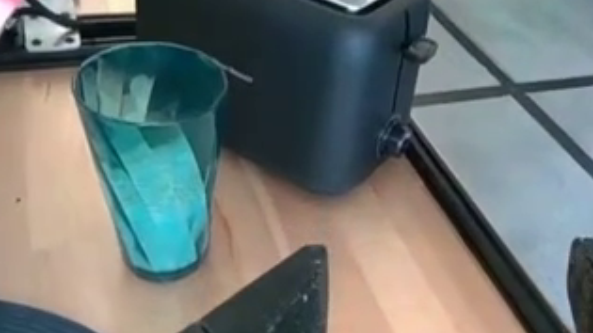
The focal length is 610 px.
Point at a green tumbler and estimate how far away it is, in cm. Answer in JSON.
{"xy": [149, 85], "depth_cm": 41.0}
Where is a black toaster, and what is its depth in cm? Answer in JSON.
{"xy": [313, 31], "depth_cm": 44.2}
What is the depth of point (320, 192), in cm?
53.1
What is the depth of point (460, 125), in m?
2.138
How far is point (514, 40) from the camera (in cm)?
270.4
